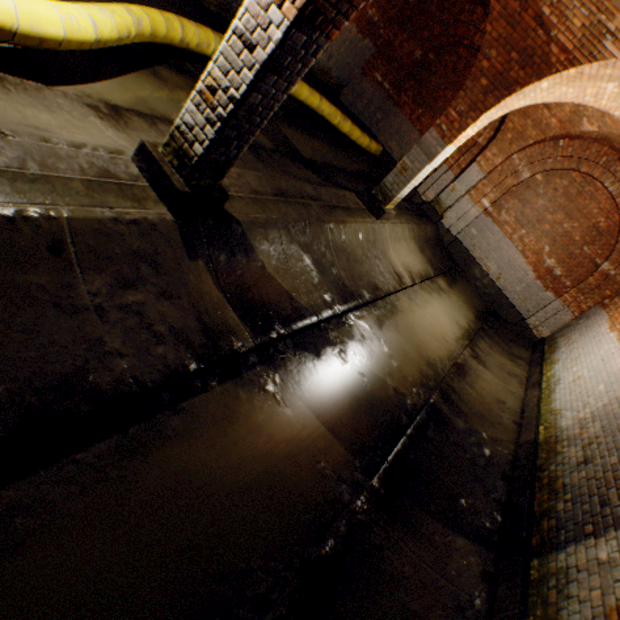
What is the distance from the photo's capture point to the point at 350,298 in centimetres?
601

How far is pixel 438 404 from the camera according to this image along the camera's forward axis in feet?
18.9

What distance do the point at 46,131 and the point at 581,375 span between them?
26.1ft

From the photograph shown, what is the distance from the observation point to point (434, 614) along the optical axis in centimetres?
314

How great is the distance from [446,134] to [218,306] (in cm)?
551

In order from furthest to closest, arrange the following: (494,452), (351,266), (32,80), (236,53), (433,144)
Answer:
1. (433,144)
2. (351,266)
3. (494,452)
4. (32,80)
5. (236,53)

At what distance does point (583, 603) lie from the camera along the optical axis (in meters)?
2.87

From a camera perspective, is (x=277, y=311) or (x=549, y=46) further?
(x=549, y=46)

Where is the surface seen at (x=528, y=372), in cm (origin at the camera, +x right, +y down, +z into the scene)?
(479, 138, 869)

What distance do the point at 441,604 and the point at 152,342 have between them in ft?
10.0

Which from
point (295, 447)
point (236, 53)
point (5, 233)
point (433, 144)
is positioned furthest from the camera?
point (433, 144)

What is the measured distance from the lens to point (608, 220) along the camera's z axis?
10.3 meters

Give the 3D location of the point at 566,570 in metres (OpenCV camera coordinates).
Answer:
(2.14, 2.17, 3.26)

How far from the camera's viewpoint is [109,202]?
3.44 m

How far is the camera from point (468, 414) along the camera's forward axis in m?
6.07

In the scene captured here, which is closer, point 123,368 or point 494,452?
point 123,368

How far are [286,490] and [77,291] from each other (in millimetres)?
2130

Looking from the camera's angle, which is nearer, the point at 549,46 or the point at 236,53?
the point at 236,53

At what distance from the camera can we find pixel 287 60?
3.31 m

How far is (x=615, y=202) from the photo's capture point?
9.94m

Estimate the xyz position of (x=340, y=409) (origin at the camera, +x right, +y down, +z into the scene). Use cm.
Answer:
(34, 107, 448)

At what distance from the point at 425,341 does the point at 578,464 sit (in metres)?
3.15

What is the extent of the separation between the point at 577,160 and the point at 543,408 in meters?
7.09
